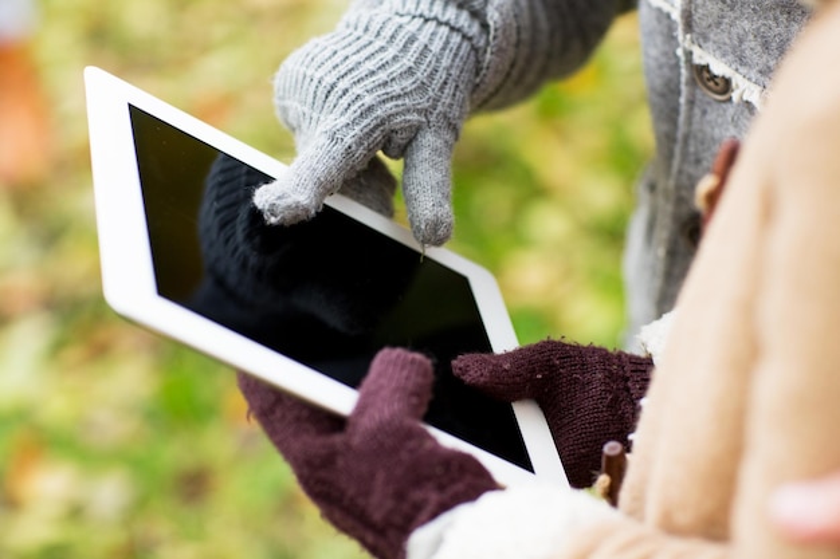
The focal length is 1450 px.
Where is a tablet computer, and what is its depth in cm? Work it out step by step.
Location: (290, 276)
Opposite edges: (93, 156), (564, 477)
Span in the image = √((564 − 93)² + (477 − 156)²) = 570 px
Real span ≈ 26.6 cm
Depth = focal length × real span ÷ span in the image = 1450 × 26.6 ÷ 570 = 67.7 cm
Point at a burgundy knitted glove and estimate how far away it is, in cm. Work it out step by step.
Location: (568, 394)
Opposite edges: (460, 357), (635, 421)
Span in the image = √((635 − 460)² + (421 − 357)²) = 186 px
Real span ≈ 8.6 cm
Depth = focal length × real span ÷ span in the image = 1450 × 8.6 ÷ 186 = 67.0 cm
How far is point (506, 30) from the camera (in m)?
0.764
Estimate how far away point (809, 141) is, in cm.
47.7
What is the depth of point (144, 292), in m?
0.611
